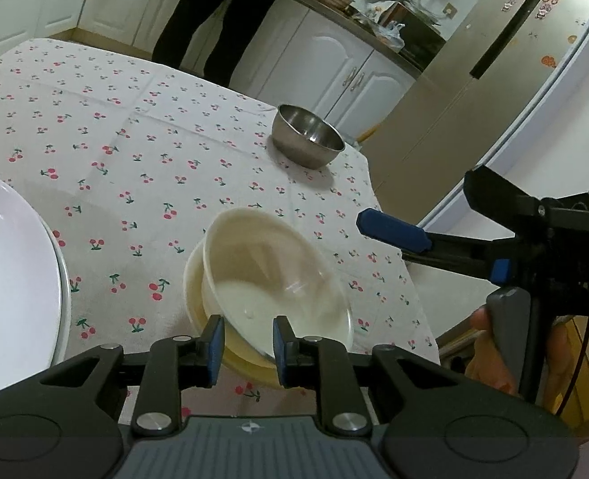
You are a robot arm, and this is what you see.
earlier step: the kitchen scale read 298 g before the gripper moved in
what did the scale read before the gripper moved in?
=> 298 g
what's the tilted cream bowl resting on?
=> it's resting on another cream or pale yellow dish.
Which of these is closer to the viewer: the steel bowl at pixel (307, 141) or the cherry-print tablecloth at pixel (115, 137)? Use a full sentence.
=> Of the steel bowl at pixel (307, 141) and the cherry-print tablecloth at pixel (115, 137), the one in front from the camera's view is the cherry-print tablecloth.
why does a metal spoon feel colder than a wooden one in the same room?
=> metal conducts heat away from your hand faster than wood does.
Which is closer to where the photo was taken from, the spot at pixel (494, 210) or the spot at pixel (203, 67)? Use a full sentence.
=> In the comparison between the spot at pixel (494, 210) and the spot at pixel (203, 67), the closer to the camera is the spot at pixel (494, 210).
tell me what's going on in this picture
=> a black gripper is up close to a tilted cream bowl on a table, with a metal bowl further back, white dishware on the left and someone's legs in the background.
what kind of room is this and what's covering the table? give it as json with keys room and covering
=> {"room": "kitchen", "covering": "white tablecloth with a red cherry print"}
